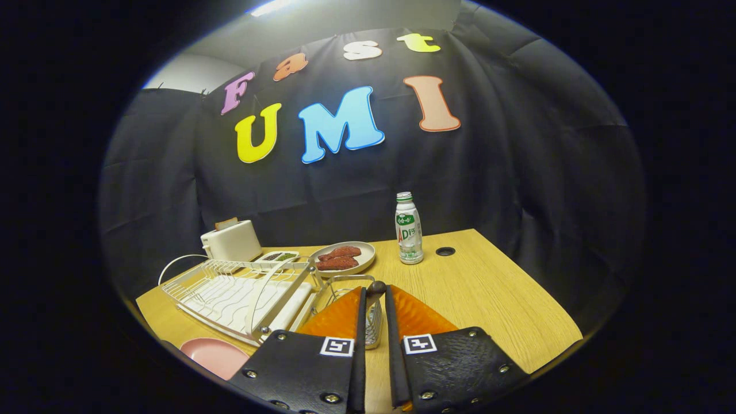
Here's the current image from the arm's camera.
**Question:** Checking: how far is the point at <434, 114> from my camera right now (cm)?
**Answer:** 57.4 centimeters

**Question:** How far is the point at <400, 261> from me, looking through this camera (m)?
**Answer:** 0.495 meters

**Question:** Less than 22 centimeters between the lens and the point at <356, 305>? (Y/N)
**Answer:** Y

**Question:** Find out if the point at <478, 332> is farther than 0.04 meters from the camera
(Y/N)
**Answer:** Y

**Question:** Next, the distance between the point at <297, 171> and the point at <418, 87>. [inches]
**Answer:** 24.7 inches

